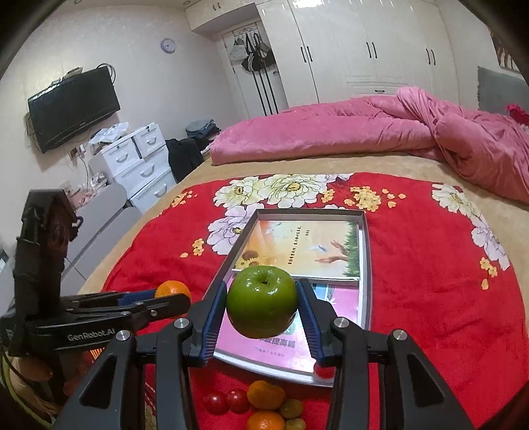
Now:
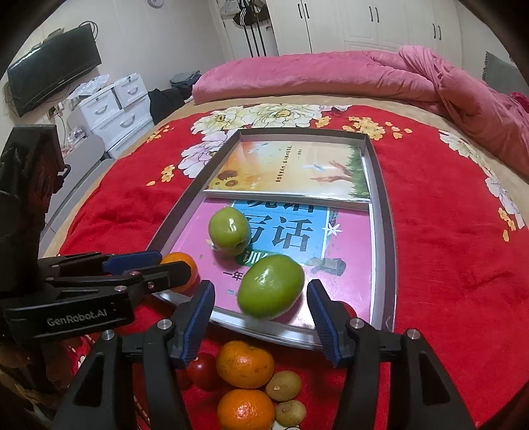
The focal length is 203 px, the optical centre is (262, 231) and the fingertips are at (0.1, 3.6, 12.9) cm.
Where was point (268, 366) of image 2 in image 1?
[280, 395]
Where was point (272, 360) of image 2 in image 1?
[283, 391]
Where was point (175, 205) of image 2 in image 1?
[212, 283]
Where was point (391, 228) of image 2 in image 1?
[373, 299]
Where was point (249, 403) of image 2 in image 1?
[267, 419]
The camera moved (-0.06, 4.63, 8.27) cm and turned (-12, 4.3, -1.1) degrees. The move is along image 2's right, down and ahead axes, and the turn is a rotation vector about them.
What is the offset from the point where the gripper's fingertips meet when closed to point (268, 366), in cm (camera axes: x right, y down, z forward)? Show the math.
Same point in image 1: (280, 395)
Lens distortion: too large to triangulate
Depth ≈ 11.6 cm
Right of the camera ≈ 0.4 cm
Down from the camera ≈ 9.2 cm
From the fingertips = (right, down, depth) − fingertips = (0.4, 9.2, 11.6) − (0.1, 3.6, 12.9) = (0.3, 5.6, -1.3) cm
Would the fingertips close on that exact spot? no
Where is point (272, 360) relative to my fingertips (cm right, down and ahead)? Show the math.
Same point in image 1: (283, 391)
Lens distortion: too large to triangulate
Depth ≈ 12.2 cm
Right of the camera ≈ 0.7 cm
Down from the camera ≈ 9.1 cm
From the fingertips = (right, down, depth) − fingertips = (0.7, 9.1, 12.2) − (0.1, 3.6, 12.9) = (0.6, 5.5, -0.7) cm
Would the fingertips close on that exact spot? no
